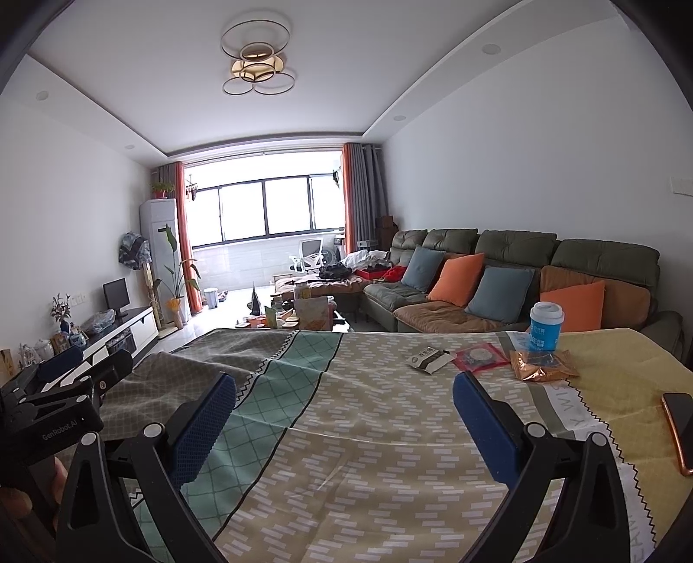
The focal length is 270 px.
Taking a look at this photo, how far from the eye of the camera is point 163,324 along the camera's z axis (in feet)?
8.829

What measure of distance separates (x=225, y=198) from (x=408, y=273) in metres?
3.825

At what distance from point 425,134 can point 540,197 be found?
169.2 cm

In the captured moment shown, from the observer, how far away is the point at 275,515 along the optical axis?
133 millimetres

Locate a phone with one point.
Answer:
(681, 429)

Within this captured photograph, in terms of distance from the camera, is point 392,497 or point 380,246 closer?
point 392,497

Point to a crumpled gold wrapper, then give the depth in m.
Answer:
(542, 370), 0.259 m

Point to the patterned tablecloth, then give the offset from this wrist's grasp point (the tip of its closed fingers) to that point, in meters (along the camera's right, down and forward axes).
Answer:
[347,416], offset (0.004, 0.082, 0.122)

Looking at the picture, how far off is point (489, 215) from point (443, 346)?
1881mm

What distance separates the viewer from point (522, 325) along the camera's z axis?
44.26 inches

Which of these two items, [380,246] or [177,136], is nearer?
[177,136]

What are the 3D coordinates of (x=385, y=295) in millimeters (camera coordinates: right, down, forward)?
(334, -29, 2020)

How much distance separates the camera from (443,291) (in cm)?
175.4

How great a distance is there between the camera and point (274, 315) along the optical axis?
4.227 ft

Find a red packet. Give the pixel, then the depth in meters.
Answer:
(480, 357), 0.344 meters

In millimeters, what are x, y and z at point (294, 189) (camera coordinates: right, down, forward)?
(-892, -2047, 4666)

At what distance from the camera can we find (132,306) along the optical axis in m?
2.363

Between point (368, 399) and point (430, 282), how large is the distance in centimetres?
189.6

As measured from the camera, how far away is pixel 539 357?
285mm

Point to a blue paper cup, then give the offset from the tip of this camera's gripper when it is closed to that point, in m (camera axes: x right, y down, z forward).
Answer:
(546,331), offset (0.277, 0.008, 0.153)

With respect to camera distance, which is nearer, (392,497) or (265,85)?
(392,497)

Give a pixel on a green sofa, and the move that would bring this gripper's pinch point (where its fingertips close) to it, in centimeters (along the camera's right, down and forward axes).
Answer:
[517,247], offset (109.0, -35.4, 124.8)

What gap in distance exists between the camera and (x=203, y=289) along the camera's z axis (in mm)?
3849
